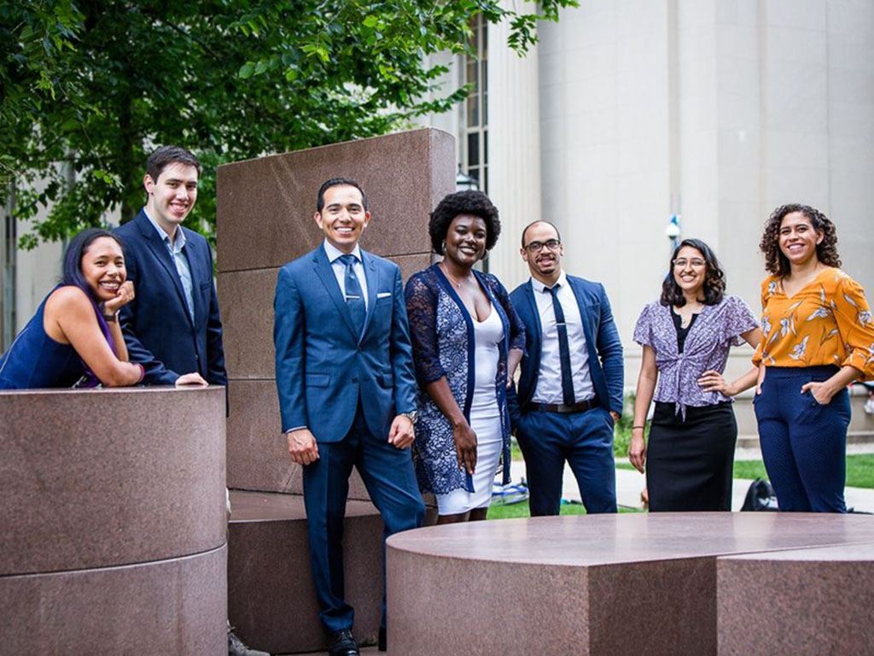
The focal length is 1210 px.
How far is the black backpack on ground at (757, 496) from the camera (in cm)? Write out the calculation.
Edge pixels: (740, 508), (778, 508)
Actual size ≈ 30.0 cm
Apparent size = 778 − 740 = 38 px
Depth = focal length × actual size / apparent size = 1210 × 30.0 / 38 = 955.3 cm
